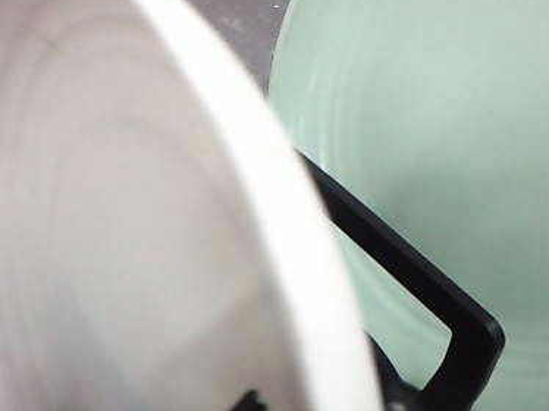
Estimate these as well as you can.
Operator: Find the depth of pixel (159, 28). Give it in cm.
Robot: 10
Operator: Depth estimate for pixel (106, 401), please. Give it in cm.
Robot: 20
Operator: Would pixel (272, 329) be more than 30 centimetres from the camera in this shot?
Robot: No.
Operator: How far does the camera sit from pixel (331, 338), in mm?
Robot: 85
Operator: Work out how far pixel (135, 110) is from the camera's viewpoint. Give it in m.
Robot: 0.16
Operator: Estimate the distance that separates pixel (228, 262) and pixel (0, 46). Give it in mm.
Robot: 91
